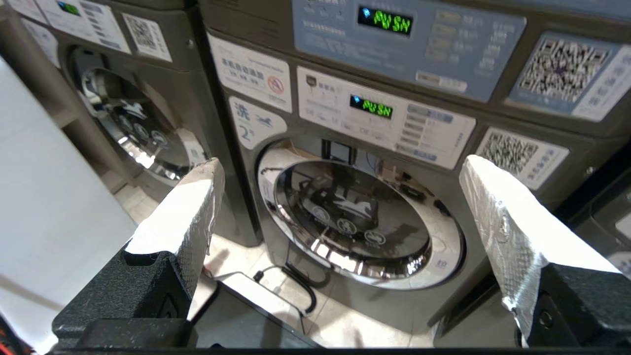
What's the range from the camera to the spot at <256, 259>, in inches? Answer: In this image, the depth of the spot at <256, 259> is roughly 52.5 inches.
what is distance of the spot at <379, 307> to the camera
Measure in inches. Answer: Looking through the camera, the spot at <379, 307> is about 41.8 inches away.
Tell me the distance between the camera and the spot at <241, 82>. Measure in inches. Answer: The distance from the camera to the spot at <241, 82> comes out to 24.3 inches.
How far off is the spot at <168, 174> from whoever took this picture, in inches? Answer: From where the picture was taken, the spot at <168, 174> is about 44.4 inches away.
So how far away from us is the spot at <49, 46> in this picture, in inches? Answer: The camera sees the spot at <49, 46> at a depth of 36.3 inches.
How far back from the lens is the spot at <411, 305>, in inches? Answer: The photo places the spot at <411, 305> at a depth of 37.1 inches.
